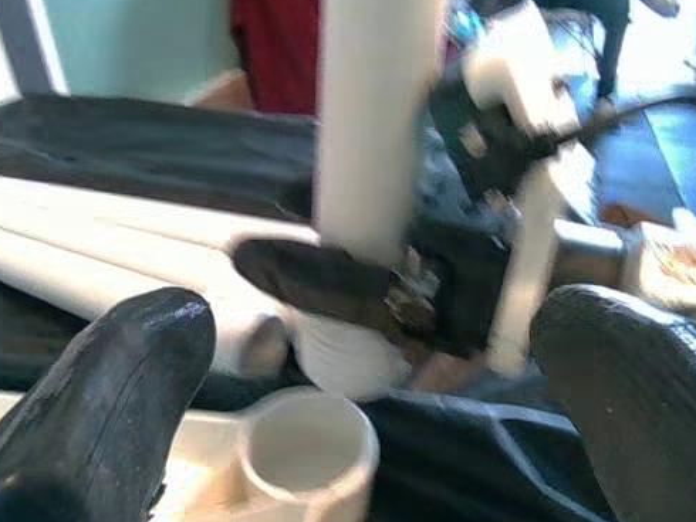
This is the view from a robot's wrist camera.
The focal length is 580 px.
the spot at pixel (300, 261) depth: 0.220 m
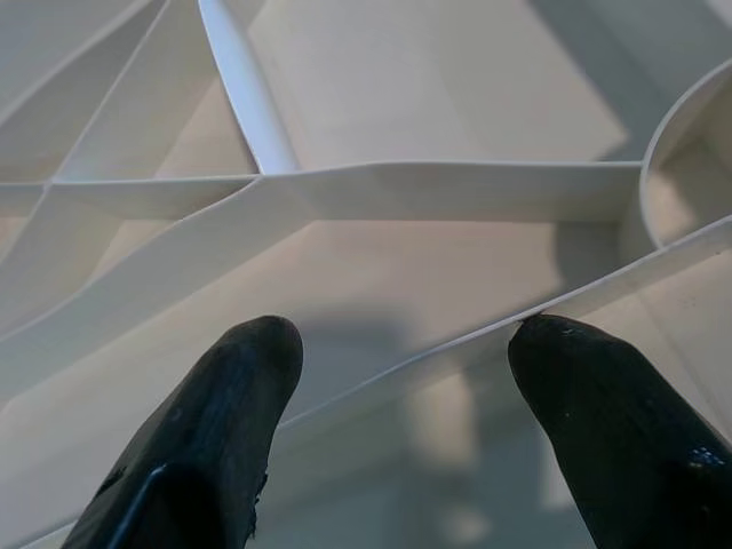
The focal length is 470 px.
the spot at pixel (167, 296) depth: 0.174 m
